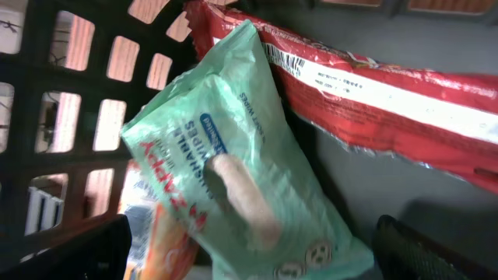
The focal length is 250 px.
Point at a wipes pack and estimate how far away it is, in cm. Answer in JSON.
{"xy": [210, 140], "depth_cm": 10.2}
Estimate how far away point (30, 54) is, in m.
0.089
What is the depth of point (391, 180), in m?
0.125
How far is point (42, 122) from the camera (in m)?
0.098
